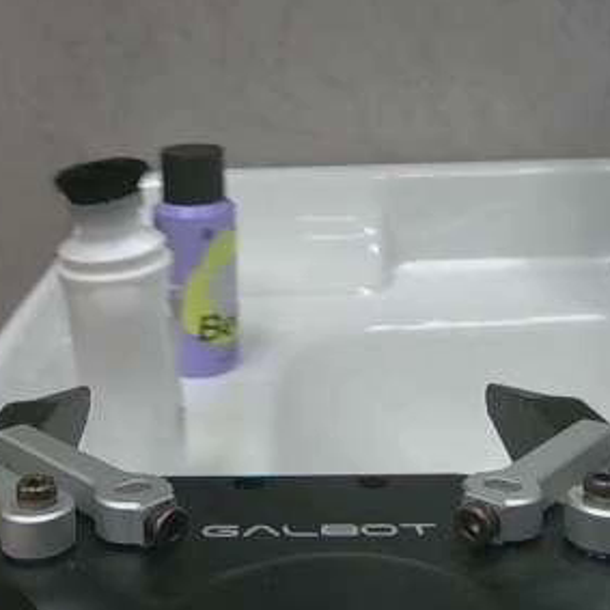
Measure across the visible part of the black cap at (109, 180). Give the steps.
True span ≈ 2.7 cm
Edge pixels: (59, 186), (141, 177)
Span in the image = √((141 - 59)² + (186 - 177)²) = 82 px
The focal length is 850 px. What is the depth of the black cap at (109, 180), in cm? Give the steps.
Depth = focal length · true span / span in the image = 850 · 2.7 / 82 = 28.0 cm
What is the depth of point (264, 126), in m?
0.610
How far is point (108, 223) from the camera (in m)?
0.282
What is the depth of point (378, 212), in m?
0.592
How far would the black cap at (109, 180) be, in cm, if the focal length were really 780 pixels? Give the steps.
Depth = focal length · true span / span in the image = 780 · 2.7 / 82 = 25.7 cm
